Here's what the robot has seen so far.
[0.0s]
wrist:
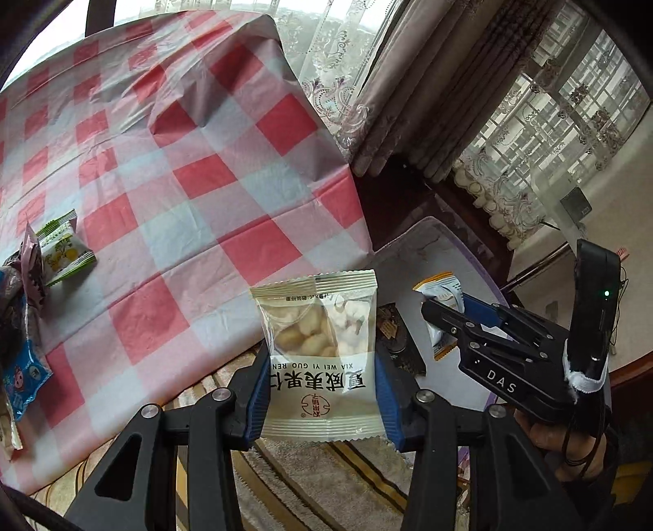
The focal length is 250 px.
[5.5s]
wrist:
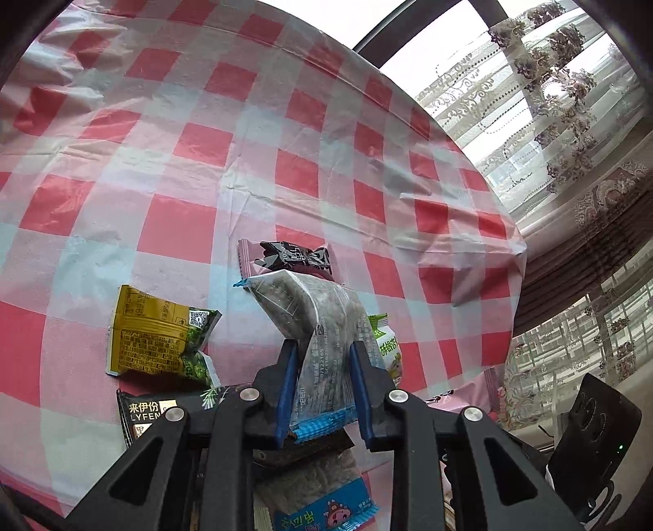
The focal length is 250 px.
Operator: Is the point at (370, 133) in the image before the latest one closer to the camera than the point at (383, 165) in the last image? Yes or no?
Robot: No
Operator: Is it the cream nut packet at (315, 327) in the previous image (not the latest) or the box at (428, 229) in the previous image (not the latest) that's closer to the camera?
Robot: cream nut packet
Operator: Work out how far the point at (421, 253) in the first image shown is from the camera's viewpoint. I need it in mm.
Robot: 421
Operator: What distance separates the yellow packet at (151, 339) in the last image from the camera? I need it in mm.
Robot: 105
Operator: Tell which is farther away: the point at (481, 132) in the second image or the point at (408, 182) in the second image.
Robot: point at (481, 132) in the second image
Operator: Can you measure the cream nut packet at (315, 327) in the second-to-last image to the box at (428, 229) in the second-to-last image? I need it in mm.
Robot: 338
